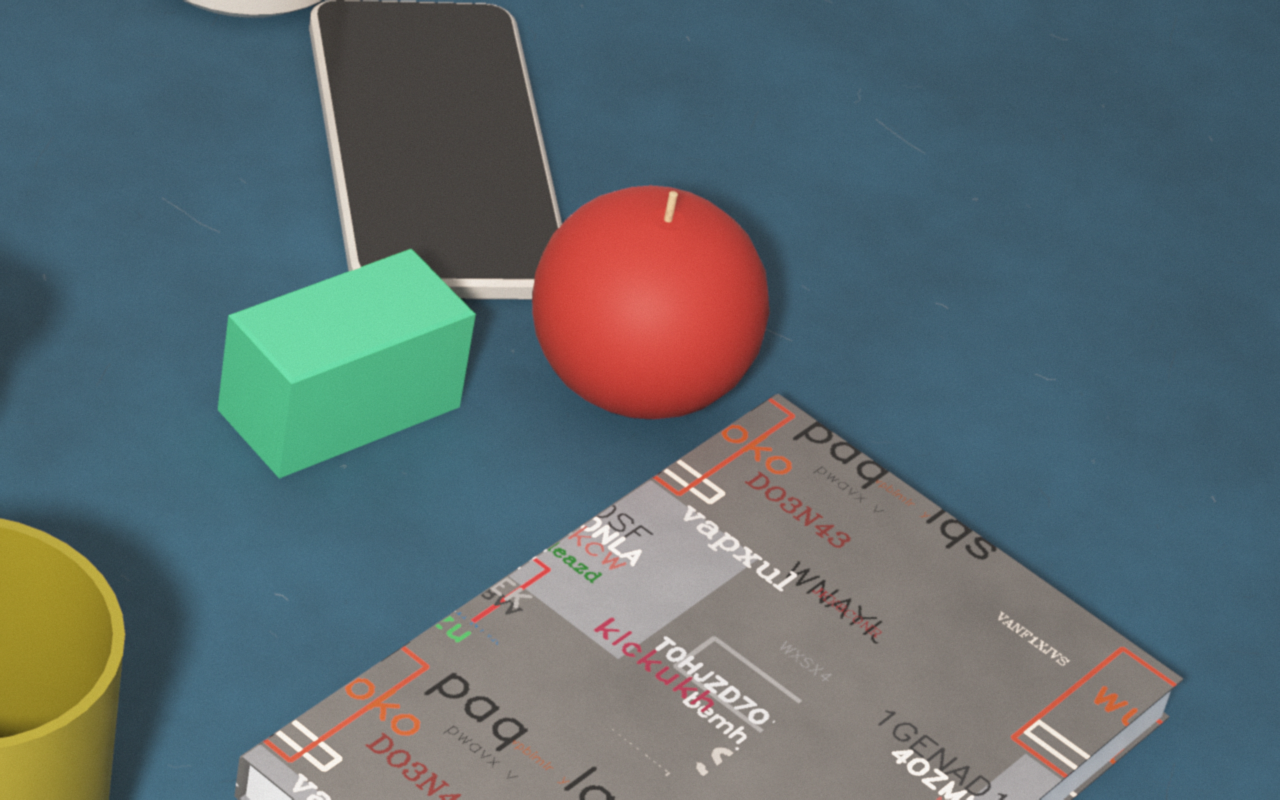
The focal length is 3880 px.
Looking at this photo, what's the depth of the spot at (363, 62)? Report lengths in centimeters.

131.2

Looking at this photo, what's the depth of the spot at (148, 91)? Report lengths in centimeters.

129.6

Looking at this photo, what's the depth of the phone located at (435, 140)? Report lengths in centimeters.

128.7

Looking at this photo, what's the depth of the book located at (740, 656)? Report lengths in centimeters.

112.0

Looking at this photo, what's the depth of the block located at (345, 362)? Report lengths in centimeters.

115.2

